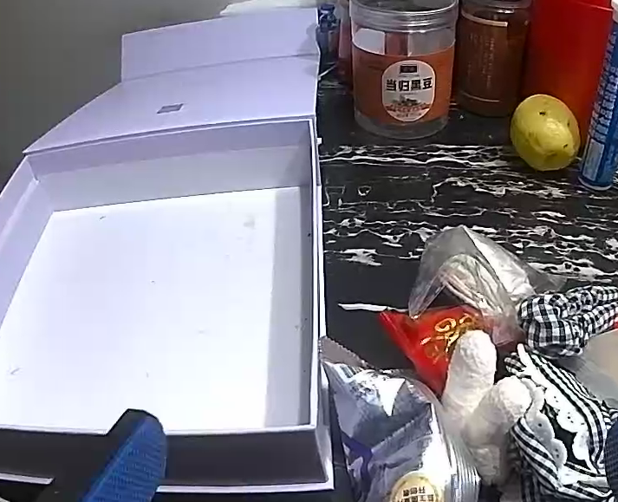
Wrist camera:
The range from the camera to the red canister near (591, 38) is 324 millimeters.
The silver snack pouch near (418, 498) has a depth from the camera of 174 millimeters.
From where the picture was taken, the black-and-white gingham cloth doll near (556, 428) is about 176 millimeters away.
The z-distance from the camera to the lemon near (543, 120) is 346 millimeters.
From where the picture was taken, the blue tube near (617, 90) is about 301 millimeters away.
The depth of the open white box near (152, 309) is 311 millimeters.
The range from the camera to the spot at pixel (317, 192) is 291 millimeters.
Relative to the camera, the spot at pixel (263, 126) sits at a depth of 349 millimeters.
